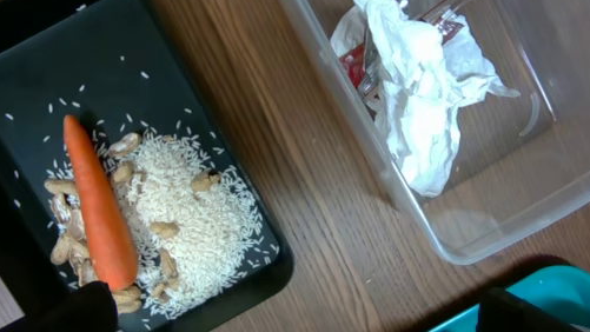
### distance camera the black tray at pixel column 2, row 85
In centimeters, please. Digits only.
29.4

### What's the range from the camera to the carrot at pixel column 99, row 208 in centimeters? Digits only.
28.3

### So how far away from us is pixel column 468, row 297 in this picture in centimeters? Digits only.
33.0

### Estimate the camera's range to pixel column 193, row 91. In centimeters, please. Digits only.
30.2

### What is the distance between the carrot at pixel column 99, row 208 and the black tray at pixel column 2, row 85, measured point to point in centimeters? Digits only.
12.4

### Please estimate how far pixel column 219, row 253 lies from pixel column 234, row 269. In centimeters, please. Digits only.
1.8

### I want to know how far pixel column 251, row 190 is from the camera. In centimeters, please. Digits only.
30.9

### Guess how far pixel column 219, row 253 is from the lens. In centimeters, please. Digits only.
30.8

